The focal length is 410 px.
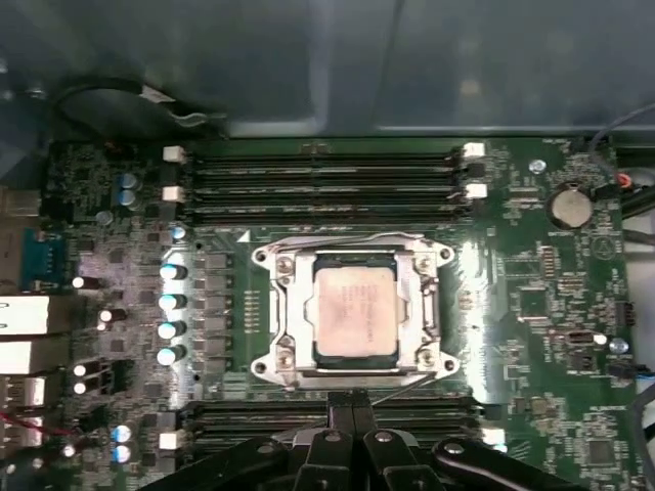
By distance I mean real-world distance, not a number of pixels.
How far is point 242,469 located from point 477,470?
58 mm

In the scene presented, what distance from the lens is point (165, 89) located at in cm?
17.1

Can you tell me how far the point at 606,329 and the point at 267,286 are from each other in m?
0.175

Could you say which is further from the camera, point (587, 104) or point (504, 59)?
point (587, 104)

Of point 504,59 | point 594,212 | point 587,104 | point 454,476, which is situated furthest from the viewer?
point 594,212

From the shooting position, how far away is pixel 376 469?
9.8cm

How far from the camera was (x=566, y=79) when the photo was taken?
164 millimetres

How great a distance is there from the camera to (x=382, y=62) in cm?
15.0

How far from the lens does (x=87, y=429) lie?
0.184 meters

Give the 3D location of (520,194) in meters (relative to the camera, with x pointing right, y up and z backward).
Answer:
(0.103, 0.029, -0.213)

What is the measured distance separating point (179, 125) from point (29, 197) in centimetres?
7.6

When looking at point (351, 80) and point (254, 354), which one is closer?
point (351, 80)

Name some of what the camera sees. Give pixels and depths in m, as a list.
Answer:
- cpu cover (352, 254): 0.204 m

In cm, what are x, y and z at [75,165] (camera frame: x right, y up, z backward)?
(-13.2, 4.5, -21.2)

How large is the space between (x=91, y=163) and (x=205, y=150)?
61 millimetres

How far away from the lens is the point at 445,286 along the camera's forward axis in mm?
207

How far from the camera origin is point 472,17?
0.412 feet

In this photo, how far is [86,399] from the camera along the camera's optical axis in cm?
19.9
